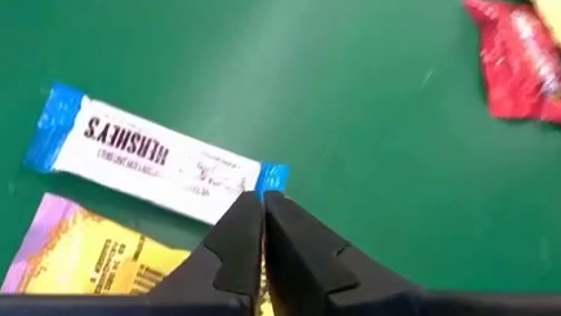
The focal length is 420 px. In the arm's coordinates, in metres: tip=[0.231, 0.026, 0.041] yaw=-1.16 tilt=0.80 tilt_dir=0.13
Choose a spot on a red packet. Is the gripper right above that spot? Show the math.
Red packet: pixel (526, 79)
Spot straight below the gripper: (215, 245)
Error right in the image ~ 0.181 m
Error up in the image ~ 0.100 m
Image right, in the arm's axes = (cos(yaw), sin(yaw)) = (cos(-1.16), sin(-1.16)) = (0.399, -0.917)
Image up, in the arm's axes = (-sin(yaw), cos(yaw)) = (0.917, 0.399)
Move = error right * image right + error up * image up = 0.181 * (0.399, -0.917) + 0.100 * (0.917, 0.399) = (0.164, -0.126) m
Target = tip + move = (0.231, 0.026) + (0.164, -0.126) = (0.395, -0.100) m
Distance to move = sqrt(0.164**2 + (-0.126)**2) = 0.207 m
Lined up (within 0.02 m)? 0.207 >= 0.02, so no
